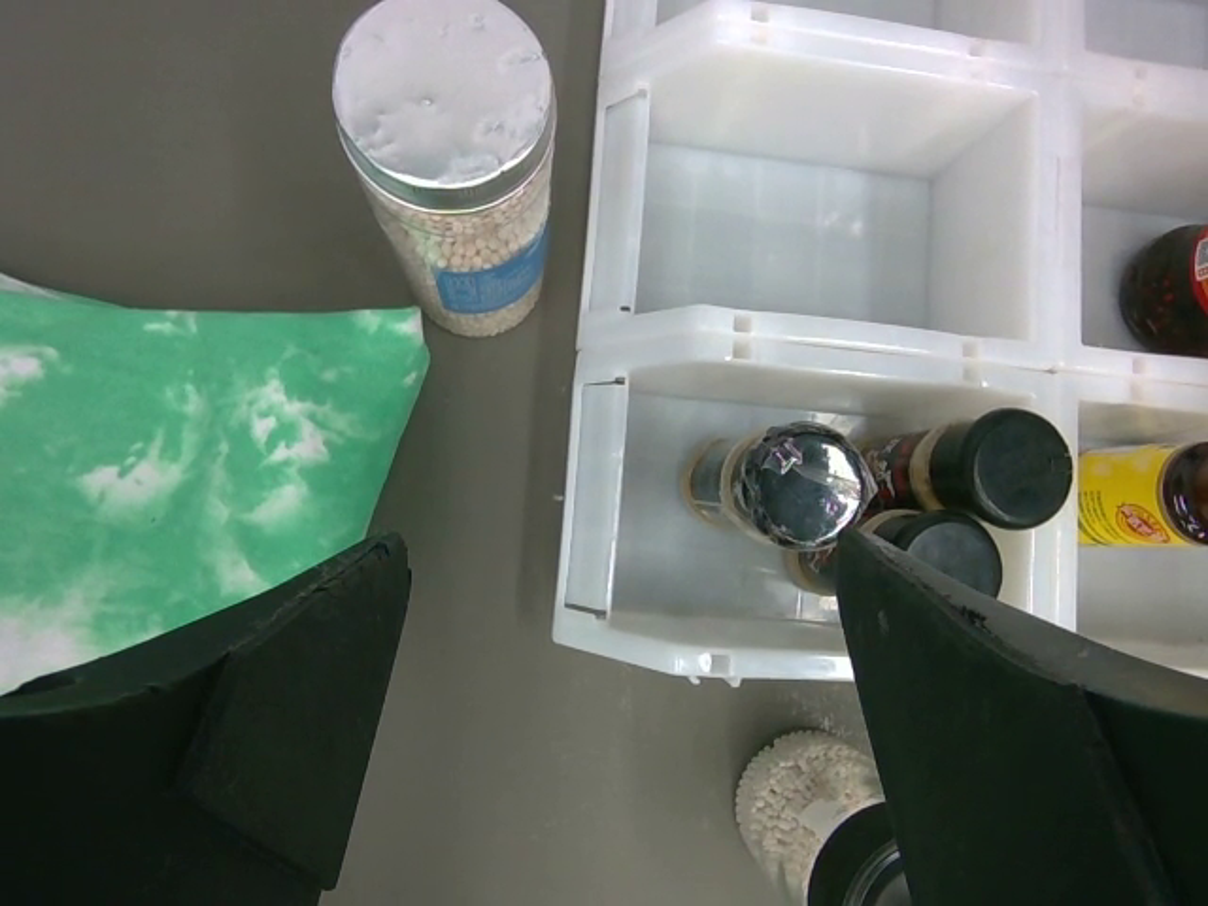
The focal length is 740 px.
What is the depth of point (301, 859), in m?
0.10
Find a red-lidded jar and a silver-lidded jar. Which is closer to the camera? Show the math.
Red-lidded jar: pixel (1163, 287), depth ≈ 34.4 cm
Silver-lidded jar: pixel (442, 85), depth ≈ 18.7 cm
Depths: 18.7 < 34.4
Closer: silver-lidded jar
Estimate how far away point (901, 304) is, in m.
0.36
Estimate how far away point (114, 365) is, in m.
0.28
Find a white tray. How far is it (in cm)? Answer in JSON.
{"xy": [874, 216], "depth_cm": 35.9}
